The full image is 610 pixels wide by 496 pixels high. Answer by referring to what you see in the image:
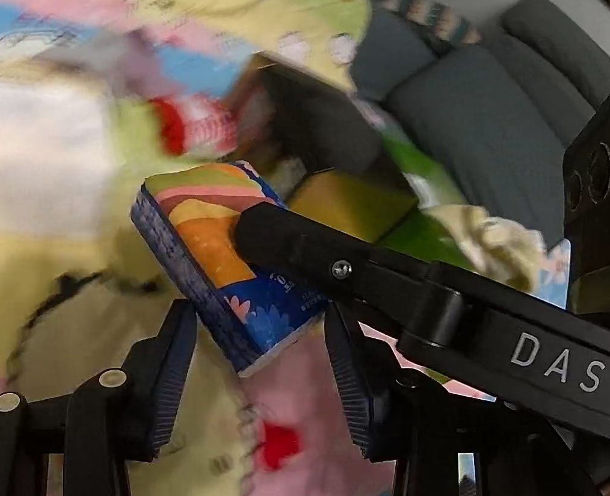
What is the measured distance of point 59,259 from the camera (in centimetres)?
16.7

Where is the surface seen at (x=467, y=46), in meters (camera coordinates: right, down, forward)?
(0.477, -0.546, 0.863)

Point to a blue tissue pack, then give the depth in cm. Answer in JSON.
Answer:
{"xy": [230, 276], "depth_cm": 11.0}

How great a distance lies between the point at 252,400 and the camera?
19.5 cm

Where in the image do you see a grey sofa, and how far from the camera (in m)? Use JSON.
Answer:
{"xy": [476, 102], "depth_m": 0.812}

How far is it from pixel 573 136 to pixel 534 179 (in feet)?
0.796

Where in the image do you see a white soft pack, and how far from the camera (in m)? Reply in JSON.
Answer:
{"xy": [7, 156], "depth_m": 0.127}

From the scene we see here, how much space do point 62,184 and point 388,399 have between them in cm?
16.8

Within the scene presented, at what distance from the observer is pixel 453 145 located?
804mm

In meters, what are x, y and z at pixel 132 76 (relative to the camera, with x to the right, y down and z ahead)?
(-0.146, -0.146, 0.269)

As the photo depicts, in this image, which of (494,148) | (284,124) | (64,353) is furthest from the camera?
(494,148)

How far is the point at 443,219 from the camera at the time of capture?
355mm

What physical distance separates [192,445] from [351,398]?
0.371 ft

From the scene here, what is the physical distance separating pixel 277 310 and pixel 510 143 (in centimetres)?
87.4

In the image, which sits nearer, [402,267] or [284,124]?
[402,267]

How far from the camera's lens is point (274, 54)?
1.837 ft

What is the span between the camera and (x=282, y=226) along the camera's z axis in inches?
4.24

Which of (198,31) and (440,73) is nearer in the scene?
(198,31)

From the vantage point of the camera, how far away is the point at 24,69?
0.497ft

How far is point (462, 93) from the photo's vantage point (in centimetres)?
82.5
